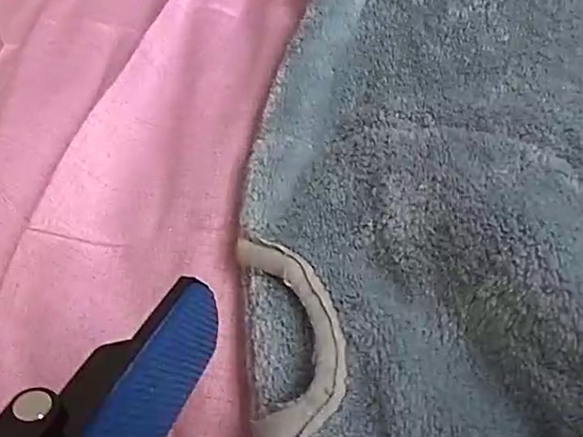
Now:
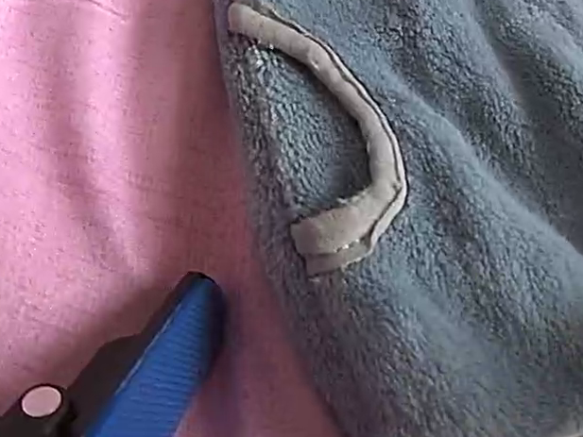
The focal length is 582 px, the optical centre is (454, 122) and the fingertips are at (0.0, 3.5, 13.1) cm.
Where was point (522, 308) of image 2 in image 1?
out of view
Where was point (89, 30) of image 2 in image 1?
[163, 266]
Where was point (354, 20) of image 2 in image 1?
[335, 224]
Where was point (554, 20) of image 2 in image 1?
[554, 156]
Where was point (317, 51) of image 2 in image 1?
[292, 268]
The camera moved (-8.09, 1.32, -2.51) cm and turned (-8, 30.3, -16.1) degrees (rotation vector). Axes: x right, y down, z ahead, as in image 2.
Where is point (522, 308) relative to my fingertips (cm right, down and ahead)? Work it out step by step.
In image 1: out of view, so can't triangulate
Depth ≈ 10.6 cm
Right of the camera = (x - centre x) × depth / focal length = (522 - 454) × 10.6 / 582 = 1.2 cm
Down from the camera = (y - centre y) × depth / focal length = (308 - 122) × 10.6 / 582 = 3.4 cm
Offset = (right, down, depth) - fingertips = (1.2, 3.4, 10.6) - (0.0, 3.5, 13.1) = (1.2, -0.1, -2.5) cm
Between the fingers? yes
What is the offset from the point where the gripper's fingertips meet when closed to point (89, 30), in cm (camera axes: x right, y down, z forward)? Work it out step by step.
In image 1: (163, 266)
Lens distortion: significant, but it mostly cancels in the depth
Corrected for the turn = (163, 266) rotated by (8, -30.3, 16.1) degrees = (-463, 45)
Shift in x = -463 - 89 = -552 px
Pixels from centre = -463 - 454 = -917 px
Depth = (focal length × move right - pixels from centre × move ahead) / shift = (582 × (-8.09) - (-917) × (-2.51)) / (-552) = (-4708.38 - 2301.67) / (-552) = -7010.05 / (-552) = 12.7 cm
Right of the camera ≈ -9.4 cm
Down from the camera ≈ -2.4 cm
Offset = (right, down, depth) - fingertips = (-9.4, -2.4, 12.7) - (0.0, 3.5, 13.1) = (-9.4, -5.9, -0.4) cm
Between the fingers? no
